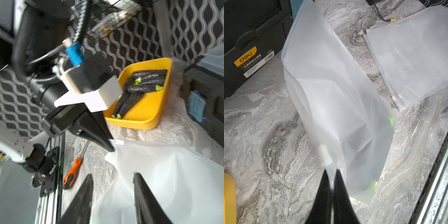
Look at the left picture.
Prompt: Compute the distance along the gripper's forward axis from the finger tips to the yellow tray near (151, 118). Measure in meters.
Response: 0.294 meters

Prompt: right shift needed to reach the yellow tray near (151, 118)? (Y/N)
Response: Y

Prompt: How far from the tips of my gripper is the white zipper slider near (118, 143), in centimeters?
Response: 11.1 centimeters

